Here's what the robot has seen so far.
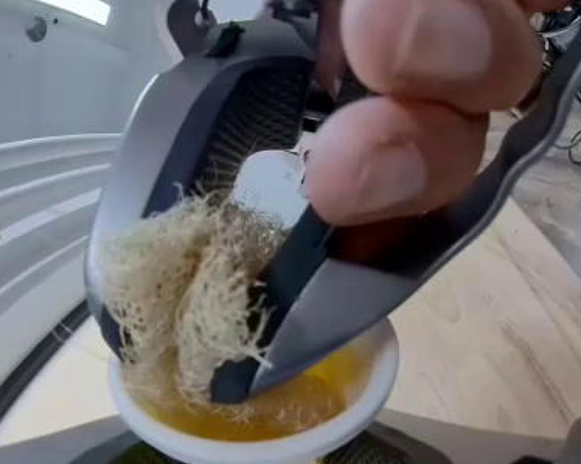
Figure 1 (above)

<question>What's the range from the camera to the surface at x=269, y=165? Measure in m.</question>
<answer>Estimated at 2.83 m.</answer>
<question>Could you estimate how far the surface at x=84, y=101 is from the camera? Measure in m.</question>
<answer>The surface at x=84, y=101 sits about 1.97 m away.</answer>
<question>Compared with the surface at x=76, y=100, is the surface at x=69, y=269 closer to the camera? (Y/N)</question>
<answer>Y</answer>
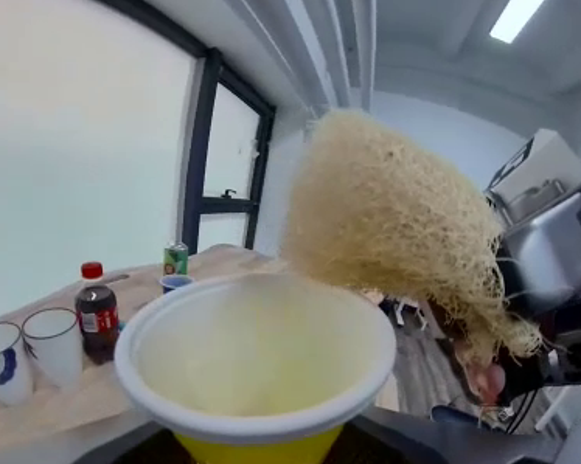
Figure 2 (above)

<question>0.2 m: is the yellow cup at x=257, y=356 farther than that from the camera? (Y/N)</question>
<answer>N</answer>
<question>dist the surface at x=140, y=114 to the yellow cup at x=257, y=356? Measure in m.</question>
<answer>approx 1.20 m</answer>
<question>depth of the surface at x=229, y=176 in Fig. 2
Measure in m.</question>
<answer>The camera is 1.72 m from the surface at x=229, y=176 in Fig. 2.</answer>
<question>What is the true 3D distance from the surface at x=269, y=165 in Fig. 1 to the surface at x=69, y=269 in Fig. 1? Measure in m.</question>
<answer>I'd say 2.35 m.</answer>
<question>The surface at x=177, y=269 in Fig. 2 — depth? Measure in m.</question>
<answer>It's about 0.56 m away.</answer>
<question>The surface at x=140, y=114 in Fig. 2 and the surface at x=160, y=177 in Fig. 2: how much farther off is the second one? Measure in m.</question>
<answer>Around 0.20 m deeper.</answer>
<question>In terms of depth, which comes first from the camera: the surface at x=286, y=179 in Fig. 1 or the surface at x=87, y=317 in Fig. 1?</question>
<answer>the surface at x=87, y=317 in Fig. 1</answer>
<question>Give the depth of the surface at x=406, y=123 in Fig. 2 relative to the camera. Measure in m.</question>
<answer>Estimated at 2.65 m.</answer>
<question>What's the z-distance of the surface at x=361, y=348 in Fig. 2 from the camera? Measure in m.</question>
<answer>About 0.06 m.</answer>
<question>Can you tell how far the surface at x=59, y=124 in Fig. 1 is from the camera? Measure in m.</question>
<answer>Approximately 1.71 m.</answer>
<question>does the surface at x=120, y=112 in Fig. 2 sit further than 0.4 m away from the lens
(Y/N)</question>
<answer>Y</answer>
